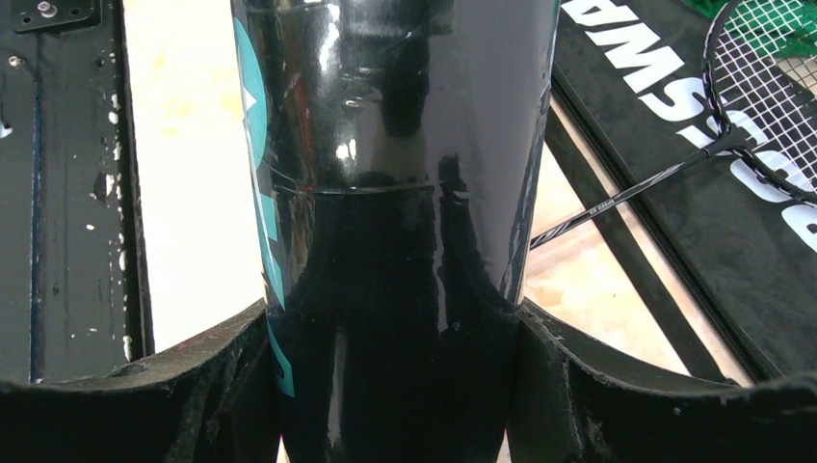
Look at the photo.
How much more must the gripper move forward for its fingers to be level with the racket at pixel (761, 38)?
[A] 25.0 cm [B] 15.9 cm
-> A
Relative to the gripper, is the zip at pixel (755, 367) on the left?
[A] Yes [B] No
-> B
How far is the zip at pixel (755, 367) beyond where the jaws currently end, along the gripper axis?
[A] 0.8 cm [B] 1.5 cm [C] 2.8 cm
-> C
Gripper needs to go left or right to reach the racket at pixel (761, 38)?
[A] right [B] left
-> A
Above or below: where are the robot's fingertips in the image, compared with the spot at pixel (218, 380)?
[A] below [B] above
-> B
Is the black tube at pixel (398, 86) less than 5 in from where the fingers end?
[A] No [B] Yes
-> B
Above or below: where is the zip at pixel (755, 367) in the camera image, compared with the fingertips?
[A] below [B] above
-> A
